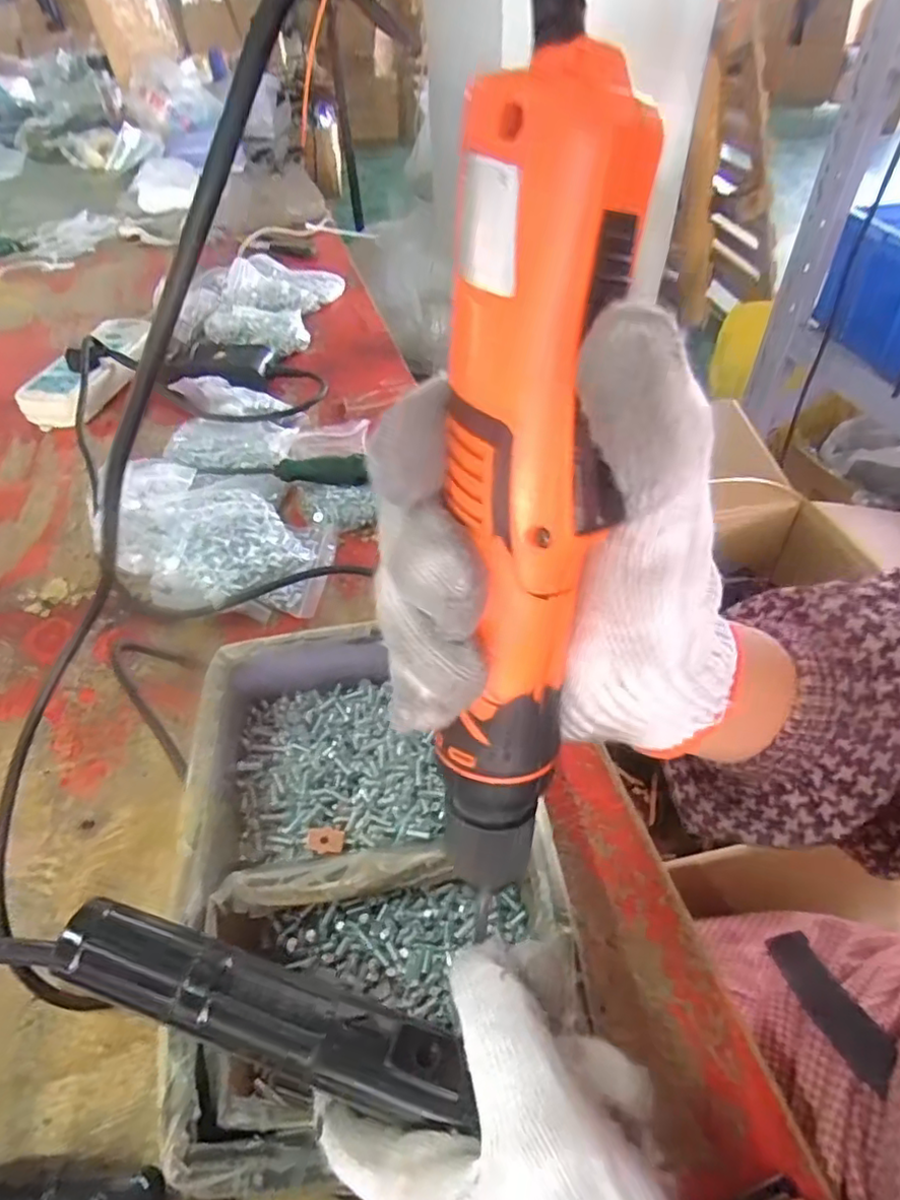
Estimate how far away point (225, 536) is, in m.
0.500
